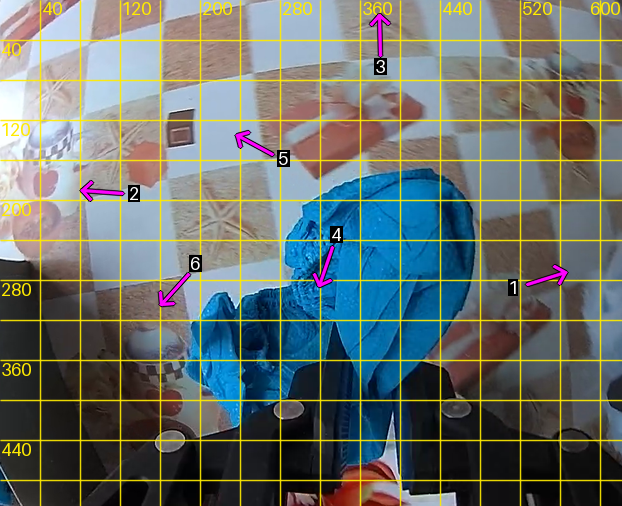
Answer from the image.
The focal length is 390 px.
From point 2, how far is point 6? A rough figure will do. 10 centimeters.
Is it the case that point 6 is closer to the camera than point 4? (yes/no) No.
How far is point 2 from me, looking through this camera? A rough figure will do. 24 centimeters.
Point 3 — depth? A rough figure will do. 25 centimeters.
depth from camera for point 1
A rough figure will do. 25 centimeters.
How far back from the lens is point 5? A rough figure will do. 24 centimeters.
